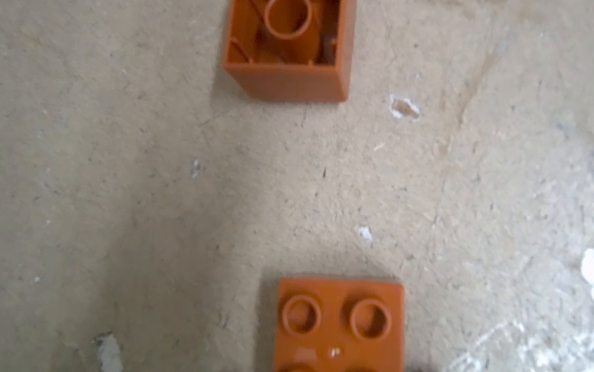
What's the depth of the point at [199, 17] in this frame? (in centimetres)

Looks like 13.2 centimetres.

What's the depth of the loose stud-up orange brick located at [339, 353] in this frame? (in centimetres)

Looks like 8.2 centimetres.

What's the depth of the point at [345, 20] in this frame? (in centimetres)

Looks like 9.2 centimetres.

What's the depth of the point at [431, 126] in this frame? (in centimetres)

Looks like 10.4 centimetres.

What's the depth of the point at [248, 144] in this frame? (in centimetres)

Looks like 11.9 centimetres.

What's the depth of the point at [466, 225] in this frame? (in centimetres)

Looks like 9.7 centimetres.

